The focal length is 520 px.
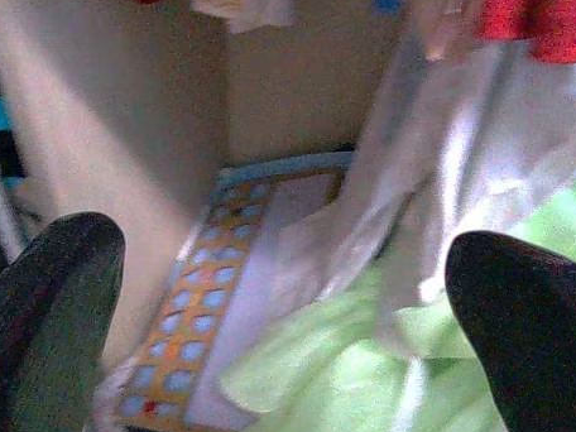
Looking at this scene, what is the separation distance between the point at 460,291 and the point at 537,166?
0.19 meters

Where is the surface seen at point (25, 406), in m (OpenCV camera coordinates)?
(-0.032, 0.023, 0.060)

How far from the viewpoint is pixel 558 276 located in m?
0.08

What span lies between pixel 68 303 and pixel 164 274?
664 millimetres

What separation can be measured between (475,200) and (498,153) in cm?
3.0

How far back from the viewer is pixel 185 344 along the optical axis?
0.61 meters

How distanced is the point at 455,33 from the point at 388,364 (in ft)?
0.77

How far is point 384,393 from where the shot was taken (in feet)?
1.17

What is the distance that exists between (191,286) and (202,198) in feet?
0.60

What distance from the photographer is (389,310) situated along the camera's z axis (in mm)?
356

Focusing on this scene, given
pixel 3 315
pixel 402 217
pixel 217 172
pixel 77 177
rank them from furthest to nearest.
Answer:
pixel 217 172
pixel 77 177
pixel 402 217
pixel 3 315

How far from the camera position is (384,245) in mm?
417

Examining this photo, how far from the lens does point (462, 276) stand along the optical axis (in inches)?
3.93

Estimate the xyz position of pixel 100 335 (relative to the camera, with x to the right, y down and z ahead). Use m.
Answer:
(-0.033, 0.021, 0.089)

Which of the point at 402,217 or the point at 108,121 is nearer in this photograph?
the point at 402,217

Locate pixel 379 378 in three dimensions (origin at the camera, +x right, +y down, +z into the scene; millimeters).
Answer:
(63, 112, 359)

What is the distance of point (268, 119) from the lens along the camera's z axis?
84.3 cm

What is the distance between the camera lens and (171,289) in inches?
27.06

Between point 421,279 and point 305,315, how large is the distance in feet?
0.47

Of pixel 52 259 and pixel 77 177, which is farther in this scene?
pixel 77 177

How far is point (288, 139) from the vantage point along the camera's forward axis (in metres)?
0.86

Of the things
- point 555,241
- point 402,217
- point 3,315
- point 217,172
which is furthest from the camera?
point 217,172

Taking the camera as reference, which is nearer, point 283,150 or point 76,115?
point 76,115
